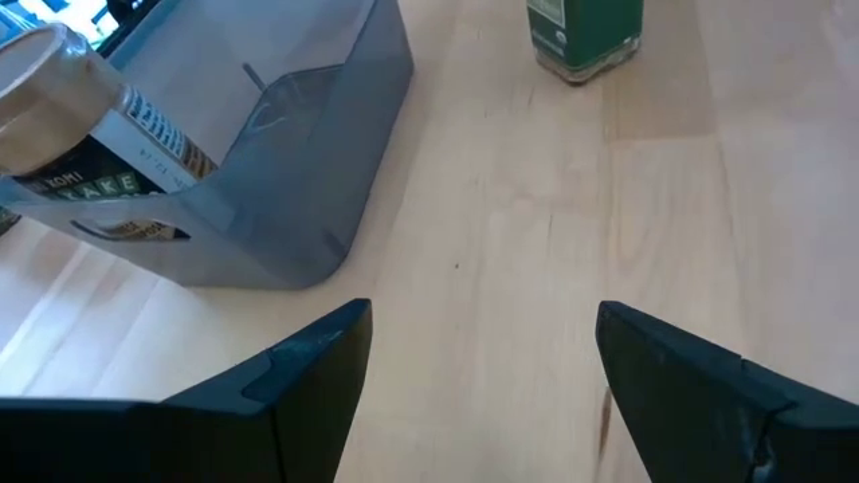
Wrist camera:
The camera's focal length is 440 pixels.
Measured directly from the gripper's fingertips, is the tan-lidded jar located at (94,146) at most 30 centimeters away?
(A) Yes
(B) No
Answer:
A
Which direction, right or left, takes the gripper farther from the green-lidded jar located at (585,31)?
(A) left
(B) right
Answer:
A
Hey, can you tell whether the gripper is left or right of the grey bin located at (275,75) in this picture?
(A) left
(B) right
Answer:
B
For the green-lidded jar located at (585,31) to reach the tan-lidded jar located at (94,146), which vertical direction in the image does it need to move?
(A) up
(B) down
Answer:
B
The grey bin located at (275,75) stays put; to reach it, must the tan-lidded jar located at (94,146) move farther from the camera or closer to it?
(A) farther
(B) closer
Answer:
A
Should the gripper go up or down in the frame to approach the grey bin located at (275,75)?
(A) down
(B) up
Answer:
B
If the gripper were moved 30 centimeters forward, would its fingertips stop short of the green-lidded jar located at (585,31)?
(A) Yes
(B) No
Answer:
B
